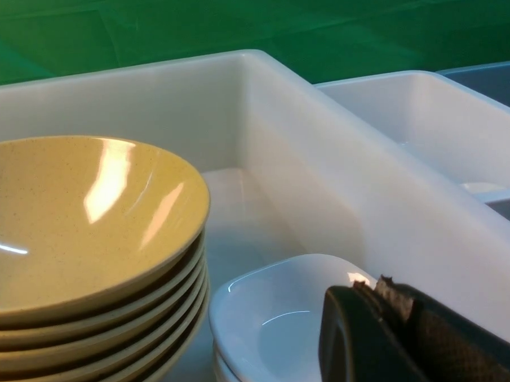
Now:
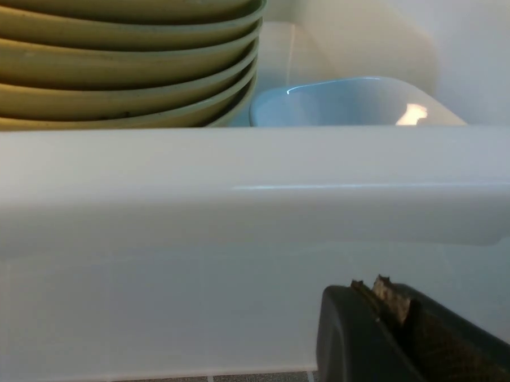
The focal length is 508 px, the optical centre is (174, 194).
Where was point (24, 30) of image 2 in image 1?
[5, 343]
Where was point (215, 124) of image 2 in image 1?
[178, 355]
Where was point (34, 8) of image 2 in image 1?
[11, 325]
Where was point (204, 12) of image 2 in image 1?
[151, 281]
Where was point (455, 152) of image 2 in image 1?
out of view
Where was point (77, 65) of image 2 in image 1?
[52, 357]
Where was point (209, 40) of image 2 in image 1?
[160, 298]
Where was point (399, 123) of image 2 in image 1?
hidden
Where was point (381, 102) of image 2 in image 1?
[321, 278]
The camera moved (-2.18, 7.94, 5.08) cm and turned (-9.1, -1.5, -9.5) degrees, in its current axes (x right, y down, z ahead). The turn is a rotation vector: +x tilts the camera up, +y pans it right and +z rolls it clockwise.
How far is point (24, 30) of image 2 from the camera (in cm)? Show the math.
In image 1: (5, 343)
Lens distortion: small
With the camera's turn undone = (5, 343) rotated by (9.1, 1.5, 9.5) degrees = (9, 231)
Disparity in y = 231 - 30 = 201 px
Pixels from centre = 231 - 194 = 37 px
Depth = (focal length · move down - pixels from centre · move ahead) / disparity = (508 · 7.94 - 37 · 5.08) / 201 = (4033.52 - 187.96) / 201 = 3845.56 / 201 = 19.1 cm
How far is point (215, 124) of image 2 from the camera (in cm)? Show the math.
In image 1: (178, 355)
Lens distortion: small
With the camera's turn undone = (178, 355) rotated by (9.1, 1.5, 9.5) degrees = (172, 270)
Disparity in y = 270 - 124 = 146 px
Pixels from centre = 270 - 194 = 76 px
Depth = (focal length · move down - pixels from centre · move ahead) / disparity = (508 · 7.94 - 76 · 5.08) / 146 = (4033.52 - 386.08) / 146 = 3647.44 / 146 = 25.0 cm
